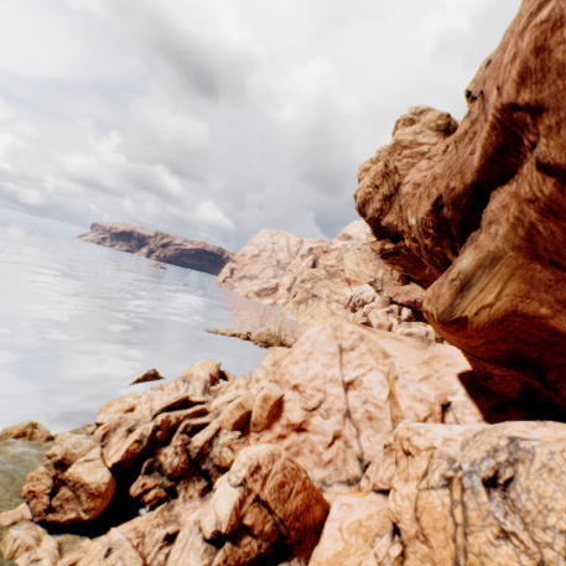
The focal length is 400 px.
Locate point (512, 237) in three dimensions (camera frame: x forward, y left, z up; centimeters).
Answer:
(1008, -606, 121)

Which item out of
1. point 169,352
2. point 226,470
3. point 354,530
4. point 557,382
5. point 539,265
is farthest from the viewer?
point 169,352

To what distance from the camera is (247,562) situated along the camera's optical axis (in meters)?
12.8

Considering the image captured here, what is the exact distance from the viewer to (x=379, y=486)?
14.5 metres

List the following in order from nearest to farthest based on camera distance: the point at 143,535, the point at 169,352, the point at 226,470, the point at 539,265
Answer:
the point at 539,265 < the point at 143,535 < the point at 226,470 < the point at 169,352

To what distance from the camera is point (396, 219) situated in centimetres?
4732

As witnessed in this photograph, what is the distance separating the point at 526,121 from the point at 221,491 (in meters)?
14.5

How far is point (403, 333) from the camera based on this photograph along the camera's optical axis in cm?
7831

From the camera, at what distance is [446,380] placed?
16042 millimetres

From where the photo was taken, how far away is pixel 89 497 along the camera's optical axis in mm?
16204

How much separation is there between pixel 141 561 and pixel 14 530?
5026 mm

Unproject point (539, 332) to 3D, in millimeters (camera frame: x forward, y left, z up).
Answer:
(9983, -6740, -1298)

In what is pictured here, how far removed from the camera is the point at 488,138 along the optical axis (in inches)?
411

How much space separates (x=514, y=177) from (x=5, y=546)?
20.4 m

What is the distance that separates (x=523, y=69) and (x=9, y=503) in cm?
2291

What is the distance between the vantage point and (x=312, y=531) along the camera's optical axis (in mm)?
14294

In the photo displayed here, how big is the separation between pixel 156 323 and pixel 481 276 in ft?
184

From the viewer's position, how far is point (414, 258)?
48.5m

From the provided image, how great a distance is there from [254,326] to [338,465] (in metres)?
63.1

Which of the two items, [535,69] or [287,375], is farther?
[287,375]

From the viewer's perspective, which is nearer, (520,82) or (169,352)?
(520,82)

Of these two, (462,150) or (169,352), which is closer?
(462,150)

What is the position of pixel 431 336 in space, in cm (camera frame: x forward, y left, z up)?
(7568, -2919, -1039)
